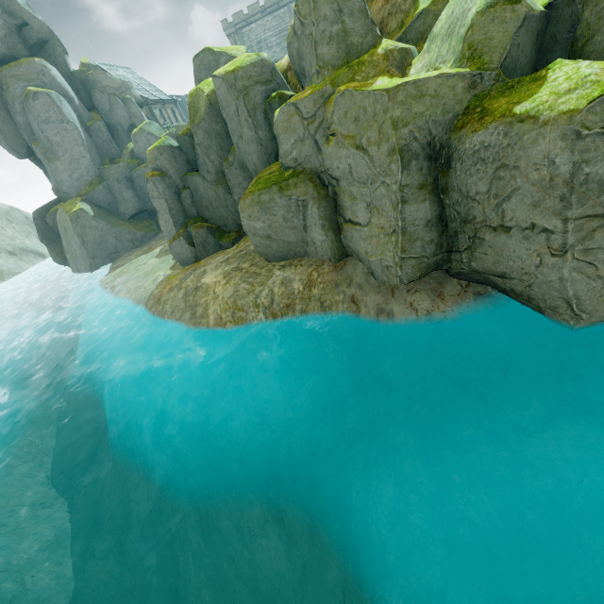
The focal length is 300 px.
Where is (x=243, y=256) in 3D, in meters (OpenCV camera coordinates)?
(-2.46, -1.94, 12.82)

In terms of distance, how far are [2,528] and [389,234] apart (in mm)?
19022

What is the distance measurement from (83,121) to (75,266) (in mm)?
13955

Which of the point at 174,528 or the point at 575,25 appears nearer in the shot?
the point at 575,25

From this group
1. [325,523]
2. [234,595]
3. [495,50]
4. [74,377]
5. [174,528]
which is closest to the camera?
[495,50]

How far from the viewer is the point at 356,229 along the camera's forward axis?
27.8 ft

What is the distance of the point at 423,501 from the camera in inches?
243

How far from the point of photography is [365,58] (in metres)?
7.46

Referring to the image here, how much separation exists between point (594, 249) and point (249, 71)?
11.3 metres

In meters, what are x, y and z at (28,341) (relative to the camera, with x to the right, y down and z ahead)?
(-25.16, 3.61, 27.81)

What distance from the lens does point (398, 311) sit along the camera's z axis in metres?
7.96

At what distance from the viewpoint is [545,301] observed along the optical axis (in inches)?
241

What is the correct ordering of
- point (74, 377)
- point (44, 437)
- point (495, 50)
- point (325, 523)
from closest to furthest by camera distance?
point (495, 50) < point (325, 523) < point (44, 437) < point (74, 377)

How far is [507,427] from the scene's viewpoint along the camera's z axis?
19.9 ft

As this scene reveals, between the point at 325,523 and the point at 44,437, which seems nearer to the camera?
the point at 325,523

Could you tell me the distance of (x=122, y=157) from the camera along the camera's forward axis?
30.5 m

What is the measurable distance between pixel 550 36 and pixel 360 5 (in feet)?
14.3

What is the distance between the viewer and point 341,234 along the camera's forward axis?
9312mm

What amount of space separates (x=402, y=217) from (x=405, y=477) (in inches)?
227

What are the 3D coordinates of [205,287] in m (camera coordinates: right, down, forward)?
(-3.88, -0.59, 12.12)

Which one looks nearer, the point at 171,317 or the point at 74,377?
the point at 171,317

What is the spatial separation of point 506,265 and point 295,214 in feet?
19.4

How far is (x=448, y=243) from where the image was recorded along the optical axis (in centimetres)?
700
